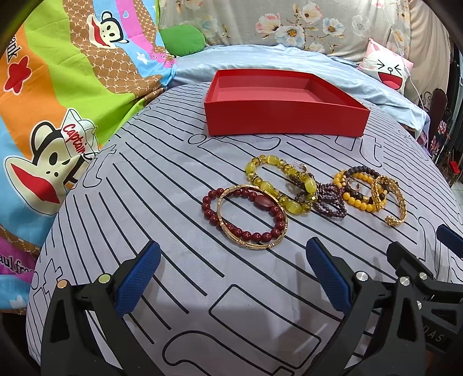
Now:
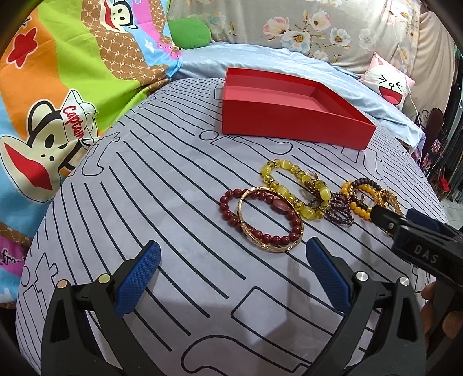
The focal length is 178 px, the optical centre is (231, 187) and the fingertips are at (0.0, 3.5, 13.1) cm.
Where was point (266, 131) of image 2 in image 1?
[254, 128]
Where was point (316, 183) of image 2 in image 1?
[301, 176]
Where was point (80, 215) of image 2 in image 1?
[81, 223]
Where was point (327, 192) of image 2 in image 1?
[311, 184]
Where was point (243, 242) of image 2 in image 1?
[223, 240]
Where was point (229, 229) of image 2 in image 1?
[210, 228]
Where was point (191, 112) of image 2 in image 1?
[182, 118]
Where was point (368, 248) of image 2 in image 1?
[365, 241]
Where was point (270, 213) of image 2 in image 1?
[253, 210]
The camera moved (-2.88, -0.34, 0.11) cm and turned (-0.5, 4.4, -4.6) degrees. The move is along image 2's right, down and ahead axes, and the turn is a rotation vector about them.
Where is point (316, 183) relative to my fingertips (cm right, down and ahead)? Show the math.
In image 1: (301, 176)
Lens distortion: too large to triangulate
Depth ~ 15.5 cm
Right of the camera ~ 8.0 cm
Down from the camera ~ -0.4 cm
Offset = (right, down, depth) - fingertips = (8.0, -0.4, 15.5) - (0.0, 3.5, 13.1) = (8.0, -3.9, 2.4) cm
Between the fingers? no
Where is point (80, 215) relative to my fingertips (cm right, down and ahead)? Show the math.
In image 1: (81, 223)
Lens distortion: too large to triangulate
Depth ~ 12.9 cm
Right of the camera ~ -15.2 cm
Down from the camera ~ 2.8 cm
Offset = (right, down, depth) - fingertips = (-15.2, 2.8, 12.9) - (0.0, 3.5, 13.1) = (-15.2, -0.7, -0.2) cm
Between the fingers? no
